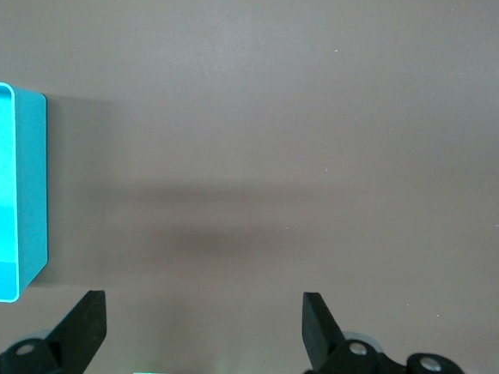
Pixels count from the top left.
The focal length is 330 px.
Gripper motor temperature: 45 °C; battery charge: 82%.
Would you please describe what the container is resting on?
The container is resting on a plain grey surface.
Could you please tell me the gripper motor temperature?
The gripper motor temperature is 45 °C.
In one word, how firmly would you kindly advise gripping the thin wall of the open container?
Gently
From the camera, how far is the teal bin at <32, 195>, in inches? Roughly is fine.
approximately 20 inches
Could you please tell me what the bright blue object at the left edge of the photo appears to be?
It appears to be a plastic bin or tray, only partly in view.
